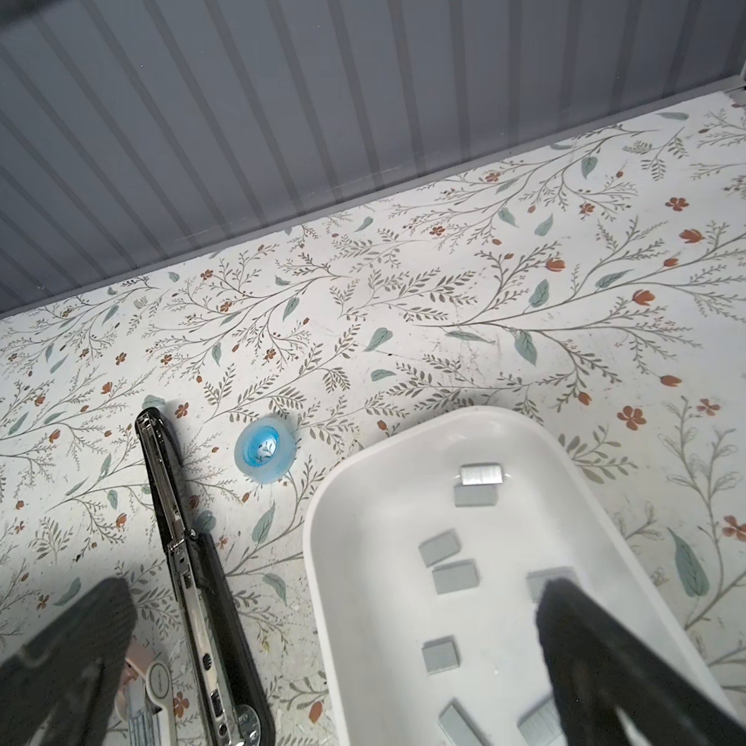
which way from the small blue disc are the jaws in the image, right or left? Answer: Right.
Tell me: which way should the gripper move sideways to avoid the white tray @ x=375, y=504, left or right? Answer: Left.
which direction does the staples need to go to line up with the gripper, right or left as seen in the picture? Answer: Left.
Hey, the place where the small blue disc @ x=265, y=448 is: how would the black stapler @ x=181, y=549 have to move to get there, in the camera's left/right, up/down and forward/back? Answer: Right 0.058 m / up 0.065 m / forward 0.049 m.
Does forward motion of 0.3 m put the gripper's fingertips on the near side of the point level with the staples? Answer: No.
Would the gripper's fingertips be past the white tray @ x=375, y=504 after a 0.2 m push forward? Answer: Yes.
